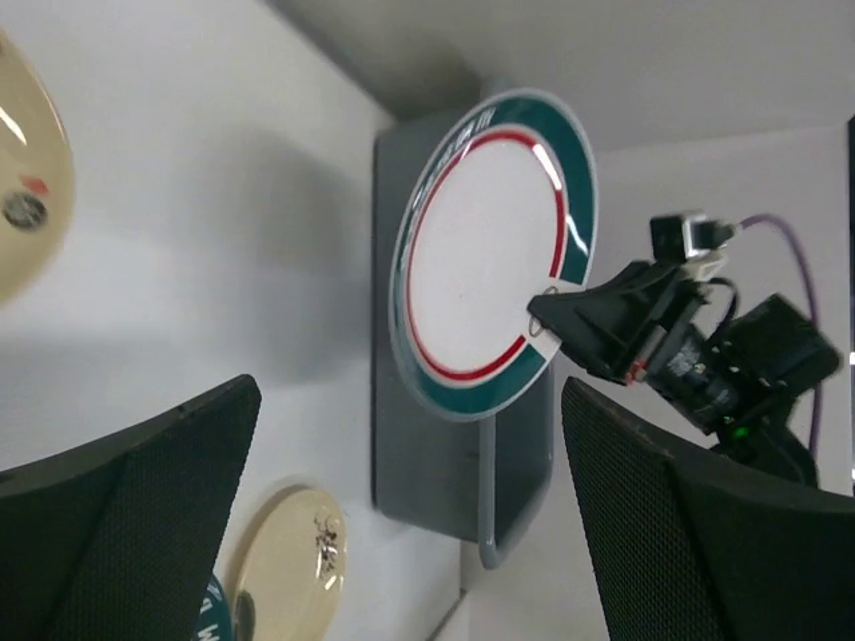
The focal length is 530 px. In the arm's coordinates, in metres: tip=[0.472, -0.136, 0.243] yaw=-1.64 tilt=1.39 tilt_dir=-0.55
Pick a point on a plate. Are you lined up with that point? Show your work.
Plate: pixel (497, 233)
Where the gripper would land, going straight down: left of the image
Gap right in the image ≈ 0.181 m
Gap up in the image ≈ 0.110 m
Image right, in the arm's axes = (cos(yaw), sin(yaw)) = (cos(-1.64), sin(-1.64)) = (-0.069, -0.998)
Image up, in the arm's axes = (-sin(yaw), cos(yaw)) = (0.998, -0.069)
Move = gap right × image right + gap up × image up = 0.181 × (-0.069, -0.998) + 0.110 × (0.998, -0.069) = (0.097, -0.188) m
Target = tip + move = (0.472, -0.136) + (0.097, -0.188) = (0.569, -0.324) m
Distance to move = √(0.097² + (-0.188)²) = 0.212 m
Lined up (within 0.02 m)? 0.212 ≥ 0.02, so no
